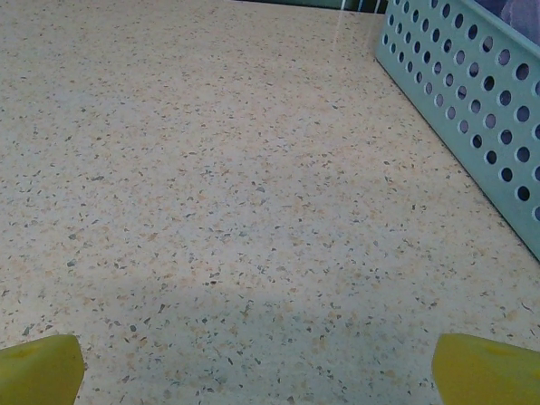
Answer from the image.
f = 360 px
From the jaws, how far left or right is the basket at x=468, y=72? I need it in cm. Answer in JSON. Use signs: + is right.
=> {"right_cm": 13.2}
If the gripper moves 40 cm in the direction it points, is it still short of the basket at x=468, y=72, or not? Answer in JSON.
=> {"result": false}
